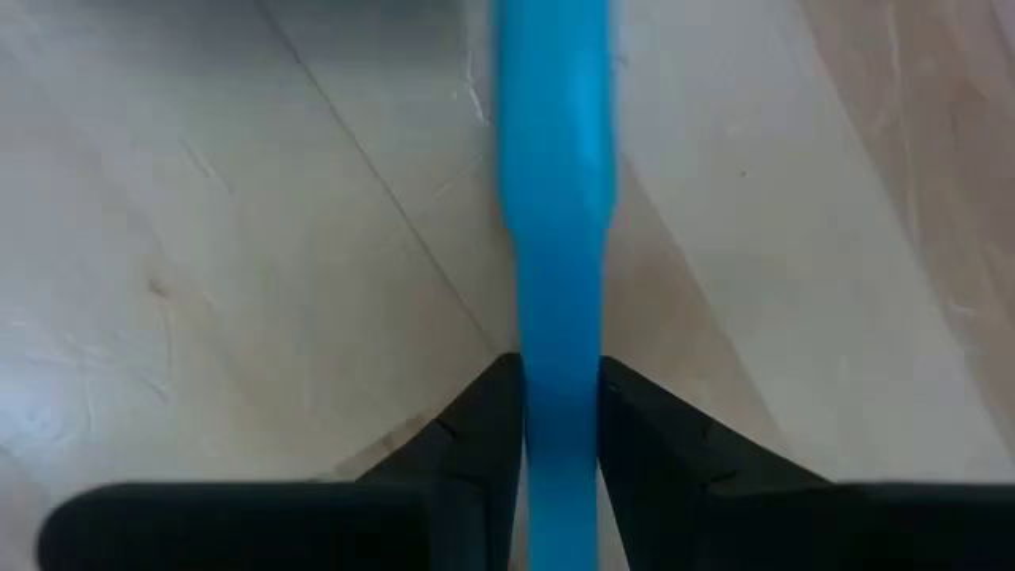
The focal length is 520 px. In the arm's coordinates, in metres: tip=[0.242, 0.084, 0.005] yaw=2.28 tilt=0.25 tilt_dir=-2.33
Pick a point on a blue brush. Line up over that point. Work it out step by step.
Blue brush: pixel (555, 238)
Where the gripper would land: (555, 373)
Offset right in the image: about -0.002 m
Offset up in the image: about 0.029 m
Image right, in the arm's axes = (cos(yaw), sin(yaw)) = (cos(2.28), sin(2.28)) = (-0.651, 0.759)
Image up, in the arm's axes = (-sin(yaw), cos(yaw)) = (-0.759, -0.651)
Move = offset right * image right + offset up * image up = -0.002 * (-0.651, 0.759) + 0.029 * (-0.759, -0.651) = (-0.021, -0.020) m
Goal = tip + move = (0.242, 0.084) + (-0.021, -0.020) = (0.221, 0.064) m
Distance to move = sqrt((-0.021)^2 + (-0.020)^2) = 0.029 m
Lined up before moving (within 0.02 m)? 0.029 >= 0.02, so no
